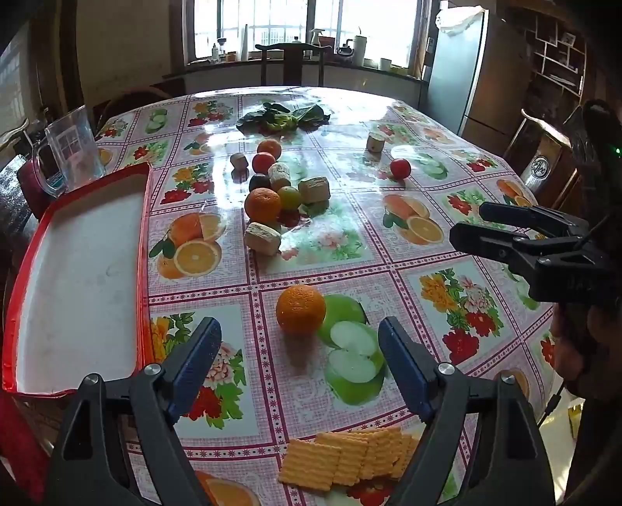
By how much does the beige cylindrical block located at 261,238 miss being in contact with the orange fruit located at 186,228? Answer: 52 millimetres
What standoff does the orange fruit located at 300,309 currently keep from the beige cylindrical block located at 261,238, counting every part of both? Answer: 51 millimetres
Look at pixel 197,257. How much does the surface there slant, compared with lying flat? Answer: 1 degree
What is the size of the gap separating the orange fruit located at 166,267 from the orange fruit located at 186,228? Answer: 18 millimetres
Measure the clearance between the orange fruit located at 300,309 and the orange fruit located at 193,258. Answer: 77 millimetres
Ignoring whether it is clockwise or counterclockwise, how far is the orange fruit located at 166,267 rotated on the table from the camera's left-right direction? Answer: 32 degrees
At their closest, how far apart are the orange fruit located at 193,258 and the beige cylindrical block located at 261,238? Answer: 25 millimetres
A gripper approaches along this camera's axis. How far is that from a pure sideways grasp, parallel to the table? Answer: 49 degrees
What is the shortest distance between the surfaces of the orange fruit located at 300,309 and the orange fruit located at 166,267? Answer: 96 millimetres
